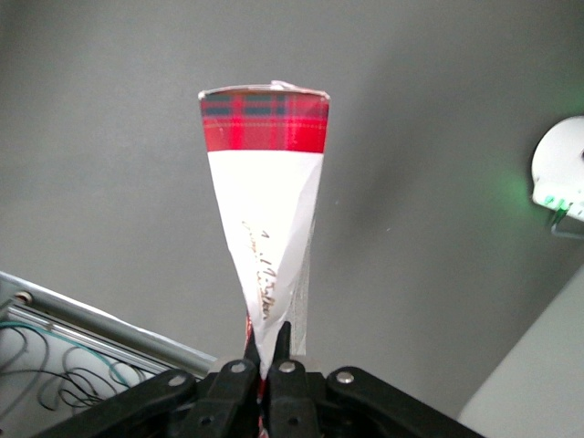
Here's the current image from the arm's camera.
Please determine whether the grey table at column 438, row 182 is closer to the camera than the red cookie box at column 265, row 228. No
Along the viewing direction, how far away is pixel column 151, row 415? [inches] Approx. 3.8 inches
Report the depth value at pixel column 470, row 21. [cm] Approx. 56.9 centimeters
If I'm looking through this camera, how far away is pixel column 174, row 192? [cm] Approx. 60.0 centimeters
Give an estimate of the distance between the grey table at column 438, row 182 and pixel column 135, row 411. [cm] Approx. 64.8 centimeters
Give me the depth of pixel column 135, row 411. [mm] Approx. 94 millimeters
